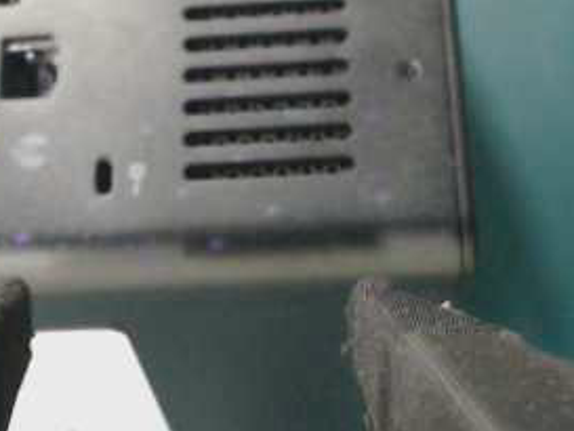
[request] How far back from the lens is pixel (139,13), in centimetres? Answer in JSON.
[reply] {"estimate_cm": 24.7}
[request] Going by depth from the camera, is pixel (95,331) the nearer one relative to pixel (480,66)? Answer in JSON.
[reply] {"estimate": true}
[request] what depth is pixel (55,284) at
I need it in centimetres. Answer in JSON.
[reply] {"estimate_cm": 22.8}
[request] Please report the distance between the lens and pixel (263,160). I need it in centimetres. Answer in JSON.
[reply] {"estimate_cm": 23.4}
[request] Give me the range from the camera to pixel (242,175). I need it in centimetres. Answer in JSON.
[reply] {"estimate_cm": 23.5}
